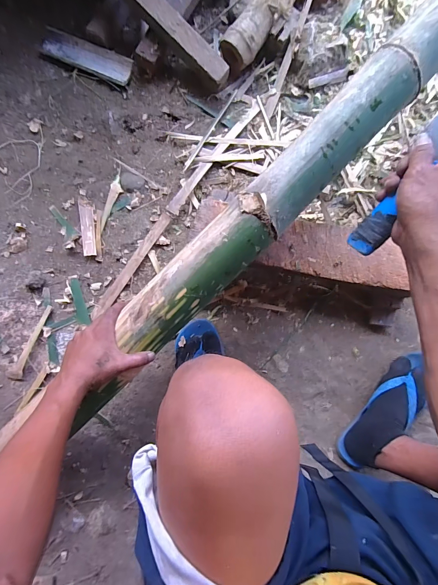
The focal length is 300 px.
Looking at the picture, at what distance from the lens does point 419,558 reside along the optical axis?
34.3 centimetres

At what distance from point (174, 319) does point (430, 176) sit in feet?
1.229

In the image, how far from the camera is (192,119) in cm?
73.6

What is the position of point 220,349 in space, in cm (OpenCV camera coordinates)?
(0.3, 12.4, 64.5)

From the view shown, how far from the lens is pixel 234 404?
0.208 m

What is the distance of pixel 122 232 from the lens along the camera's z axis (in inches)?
27.08

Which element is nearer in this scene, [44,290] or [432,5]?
[432,5]

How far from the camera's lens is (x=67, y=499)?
1.988 ft

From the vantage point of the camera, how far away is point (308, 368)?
25.17 inches

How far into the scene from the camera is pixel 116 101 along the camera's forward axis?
2.422 feet

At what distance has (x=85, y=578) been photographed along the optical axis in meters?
0.588

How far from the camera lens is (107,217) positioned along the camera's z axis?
0.694 metres

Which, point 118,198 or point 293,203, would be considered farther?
point 118,198

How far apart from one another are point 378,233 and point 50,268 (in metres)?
0.656

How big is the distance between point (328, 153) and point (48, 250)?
24.04 inches

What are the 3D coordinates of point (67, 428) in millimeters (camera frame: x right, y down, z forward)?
(-186, 167, 365)

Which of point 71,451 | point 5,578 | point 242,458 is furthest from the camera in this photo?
point 71,451

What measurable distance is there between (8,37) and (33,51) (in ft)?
0.310

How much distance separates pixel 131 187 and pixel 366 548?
752 mm

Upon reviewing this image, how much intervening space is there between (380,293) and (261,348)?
26.9cm

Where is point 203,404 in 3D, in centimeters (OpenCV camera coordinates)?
(-1.1, 7.8, 20.9)

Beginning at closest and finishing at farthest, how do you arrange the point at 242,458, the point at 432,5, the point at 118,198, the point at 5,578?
the point at 242,458
the point at 5,578
the point at 432,5
the point at 118,198

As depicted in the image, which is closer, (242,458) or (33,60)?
(242,458)
